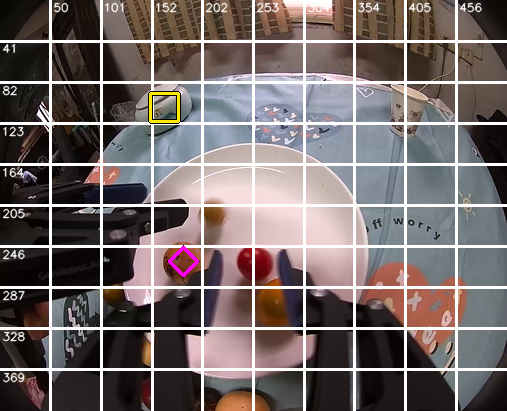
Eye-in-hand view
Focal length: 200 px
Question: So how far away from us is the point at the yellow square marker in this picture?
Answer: 0.333 meters

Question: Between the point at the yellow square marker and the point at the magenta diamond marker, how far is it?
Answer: 0.326 meters

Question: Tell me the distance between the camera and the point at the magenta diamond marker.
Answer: 0.164 meters

